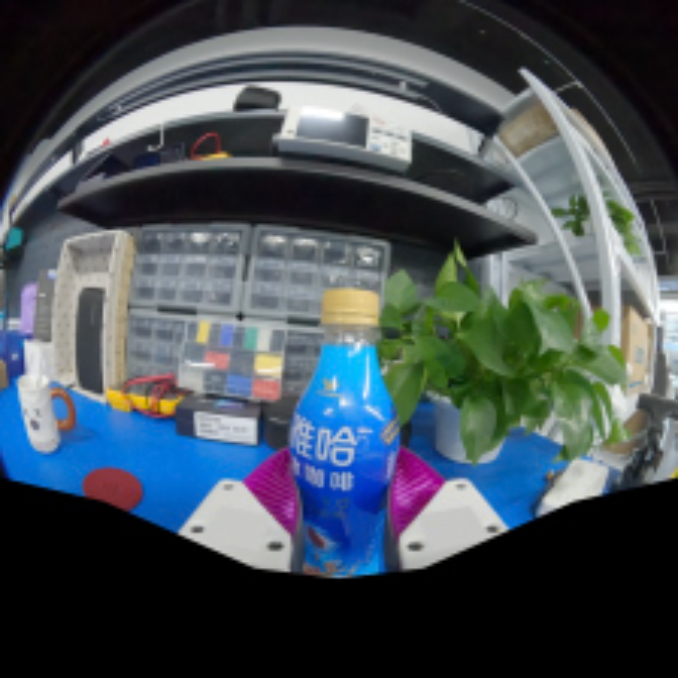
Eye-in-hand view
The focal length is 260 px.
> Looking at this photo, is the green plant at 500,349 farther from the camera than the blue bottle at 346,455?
yes
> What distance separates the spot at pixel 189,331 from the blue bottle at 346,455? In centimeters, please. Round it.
approx 44 cm
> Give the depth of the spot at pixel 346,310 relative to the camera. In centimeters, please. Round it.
That's 11 cm.
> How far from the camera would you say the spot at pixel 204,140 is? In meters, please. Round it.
The camera is 0.48 m from the spot at pixel 204,140.
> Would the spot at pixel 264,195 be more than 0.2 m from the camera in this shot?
yes
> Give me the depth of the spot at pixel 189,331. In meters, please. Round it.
Around 0.43 m.
